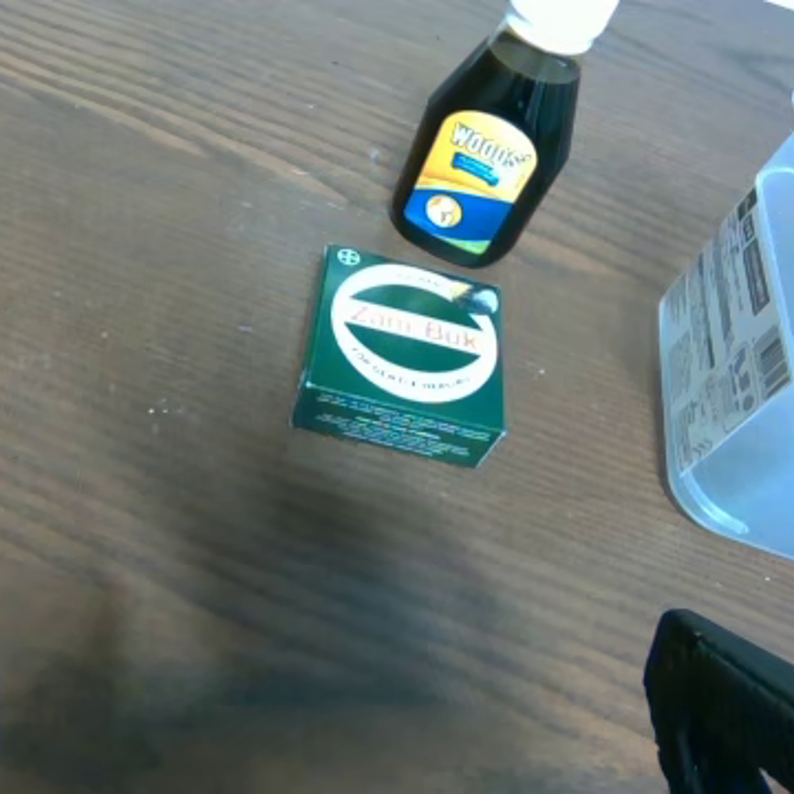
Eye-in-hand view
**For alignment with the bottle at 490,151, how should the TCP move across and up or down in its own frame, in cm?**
7.0 cm to the right / 4.0 cm up

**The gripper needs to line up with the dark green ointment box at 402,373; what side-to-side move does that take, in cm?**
3.5 cm to the right

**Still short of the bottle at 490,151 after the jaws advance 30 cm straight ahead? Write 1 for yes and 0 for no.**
0

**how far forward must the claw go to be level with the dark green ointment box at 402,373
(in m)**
0.134 m

